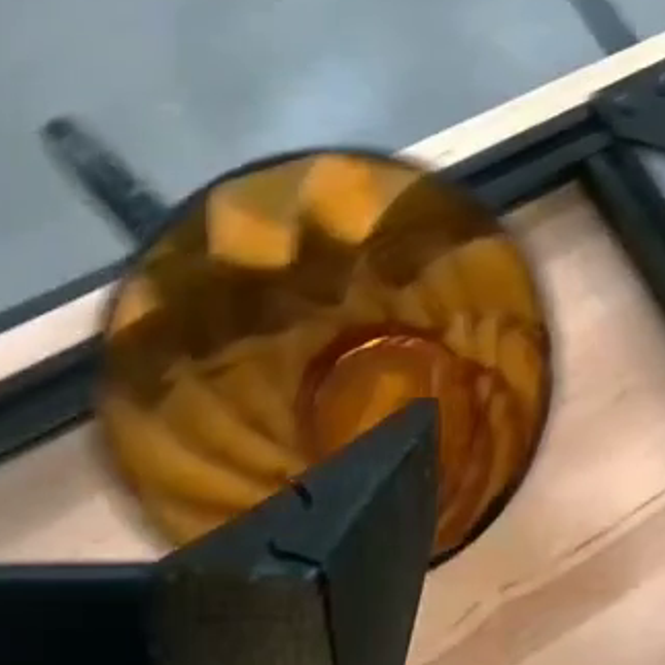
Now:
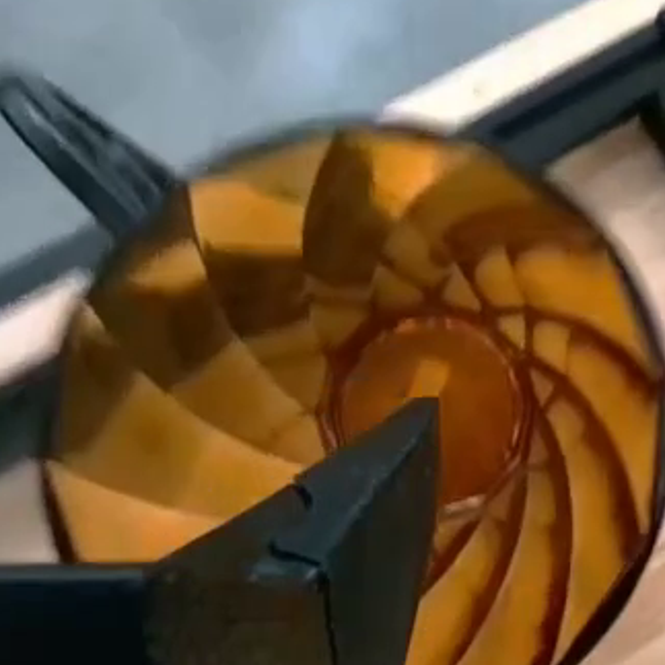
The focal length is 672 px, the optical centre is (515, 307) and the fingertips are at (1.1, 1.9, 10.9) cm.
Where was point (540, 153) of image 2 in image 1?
[492, 203]
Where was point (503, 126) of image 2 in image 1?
[463, 178]
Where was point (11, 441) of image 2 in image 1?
[3, 437]
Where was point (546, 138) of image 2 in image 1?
[497, 192]
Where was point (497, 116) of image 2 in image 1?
[459, 171]
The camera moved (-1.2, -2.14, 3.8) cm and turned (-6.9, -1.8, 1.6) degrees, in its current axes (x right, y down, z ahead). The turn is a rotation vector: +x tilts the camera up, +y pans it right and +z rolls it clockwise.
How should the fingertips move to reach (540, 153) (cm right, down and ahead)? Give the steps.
In image 1: (492, 203)
Lens distortion: small
With the camera's turn undone = (492, 203) rotated by (6.9, 1.8, -1.6) degrees = (509, 119)
Disparity in y = 119 - 153 = -34 px
Pixels from centre = 119 - 307 = -188 px
Depth = (focal length · move down - pixels from centre · move ahead) / disparity = (672 · (-2.14) - (-188) · 3.8) / (-34) = (-1438.08 - (-714.4)) / (-34) = -723.68 / (-34) = 21.3 cm
Right of the camera = (x - centre x) · depth / focal length = (540 - 515) · 21.3 / 672 = 0.8 cm
Down from the camera = (y - centre y) · depth / focal length = (153 - 307) · 21.3 / 672 = -4.9 cm
From the fingertips = (right, down, depth) - fingertips = (0.8, -4.9, 21.3) - (1.1, 1.9, 10.9) = (-0.3, -6.8, 10.4) cm
Would closing now pinch that exact spot? no
